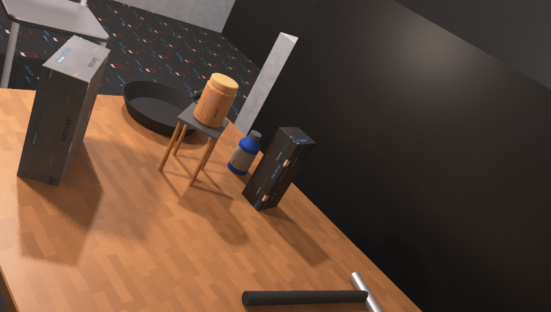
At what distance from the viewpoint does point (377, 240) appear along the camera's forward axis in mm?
1296

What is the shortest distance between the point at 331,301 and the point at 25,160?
2.038ft

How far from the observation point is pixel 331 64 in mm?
1363

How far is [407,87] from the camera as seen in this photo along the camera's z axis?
1203 millimetres

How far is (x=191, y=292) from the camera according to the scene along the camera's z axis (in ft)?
2.131

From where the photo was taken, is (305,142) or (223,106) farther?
(305,142)

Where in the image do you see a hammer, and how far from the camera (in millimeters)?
(315,296), 751 millimeters

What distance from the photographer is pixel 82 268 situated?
59.1 cm

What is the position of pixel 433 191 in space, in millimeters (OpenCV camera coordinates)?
(480, 107, 1173)

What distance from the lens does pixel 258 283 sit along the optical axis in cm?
74.2

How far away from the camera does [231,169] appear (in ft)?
3.358

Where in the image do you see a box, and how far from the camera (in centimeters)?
(278, 168), 88.3 centimeters

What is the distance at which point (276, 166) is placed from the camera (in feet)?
2.908

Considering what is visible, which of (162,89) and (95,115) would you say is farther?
(162,89)

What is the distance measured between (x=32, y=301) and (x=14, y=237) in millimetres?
115

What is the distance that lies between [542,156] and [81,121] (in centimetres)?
108.2

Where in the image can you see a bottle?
(245, 153)

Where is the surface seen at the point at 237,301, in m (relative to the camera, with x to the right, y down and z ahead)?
(-0.067, 0.257, 0.681)

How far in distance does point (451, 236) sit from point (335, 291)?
539 mm
